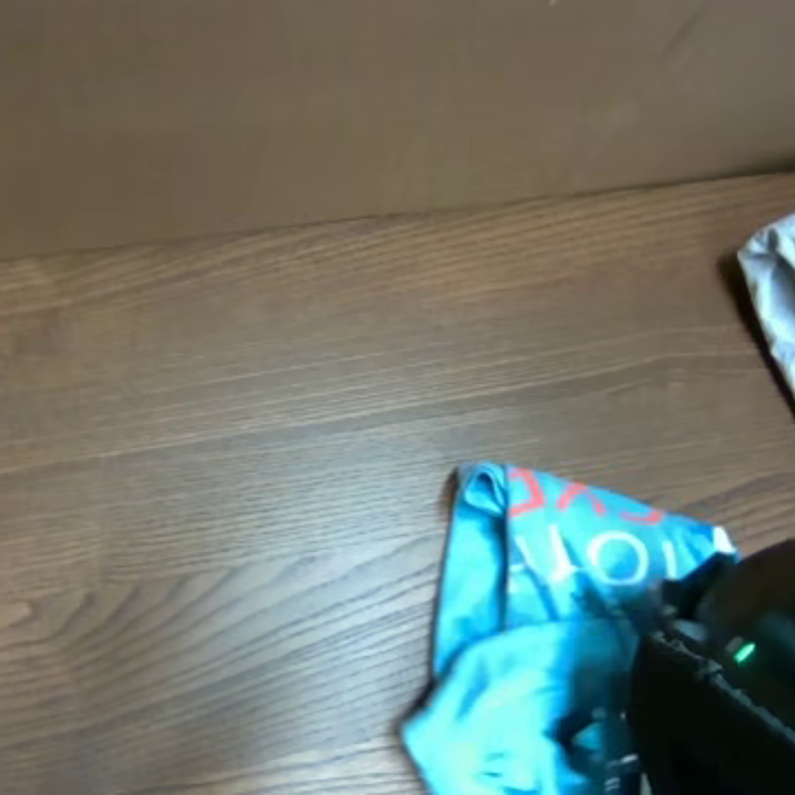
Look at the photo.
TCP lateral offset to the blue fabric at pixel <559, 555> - 17.5 cm to the right
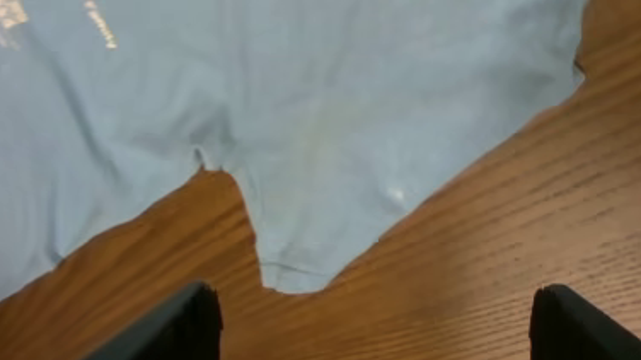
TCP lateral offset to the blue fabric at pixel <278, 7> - 5.5 cm to the left
